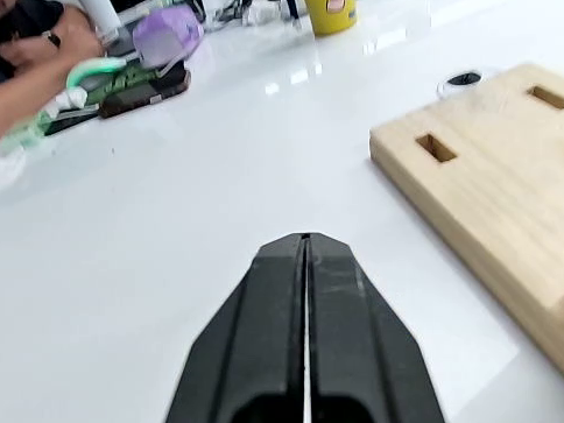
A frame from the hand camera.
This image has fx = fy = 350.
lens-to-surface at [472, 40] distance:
0.36 m
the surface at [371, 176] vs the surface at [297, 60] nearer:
the surface at [371, 176]
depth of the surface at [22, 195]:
0.44 m
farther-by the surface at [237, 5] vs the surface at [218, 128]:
0.35 m
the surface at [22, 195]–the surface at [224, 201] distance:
0.30 m
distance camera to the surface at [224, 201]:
0.30 m
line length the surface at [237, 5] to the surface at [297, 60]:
0.38 m
